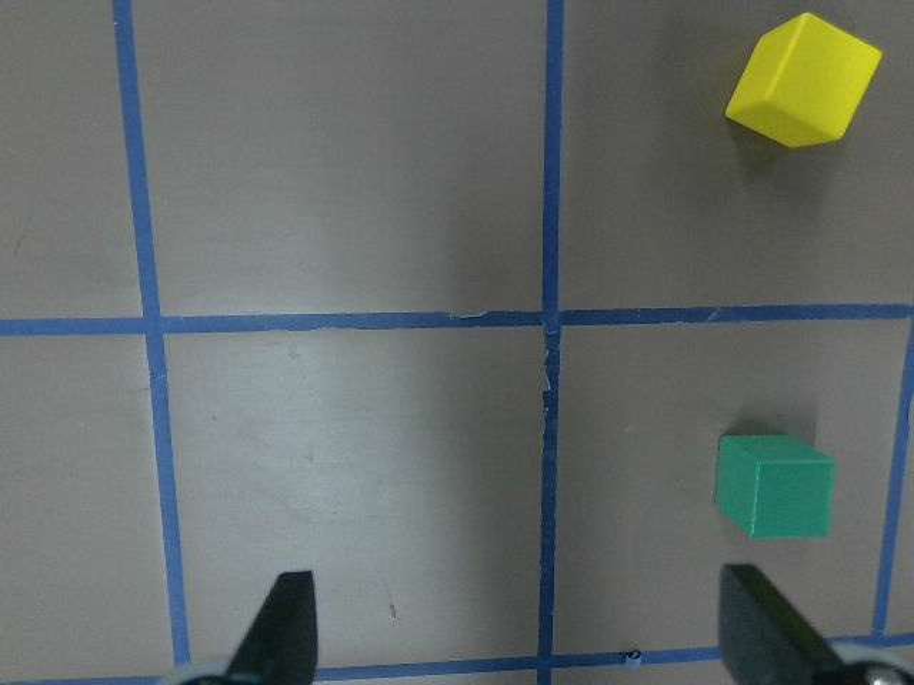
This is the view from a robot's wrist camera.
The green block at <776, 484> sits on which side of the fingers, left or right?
Right
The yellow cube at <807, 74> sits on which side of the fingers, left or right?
Right
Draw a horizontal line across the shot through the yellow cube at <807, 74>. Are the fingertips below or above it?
Below
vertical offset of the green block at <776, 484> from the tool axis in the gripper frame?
5.0 centimetres down
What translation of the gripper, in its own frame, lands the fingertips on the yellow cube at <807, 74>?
16.9 centimetres to the right, 17.8 centimetres up, 21.1 centimetres forward
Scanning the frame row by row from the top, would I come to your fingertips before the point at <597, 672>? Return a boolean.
True
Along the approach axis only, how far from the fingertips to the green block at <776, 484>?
22.7 centimetres
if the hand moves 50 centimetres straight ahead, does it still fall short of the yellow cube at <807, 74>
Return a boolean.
False
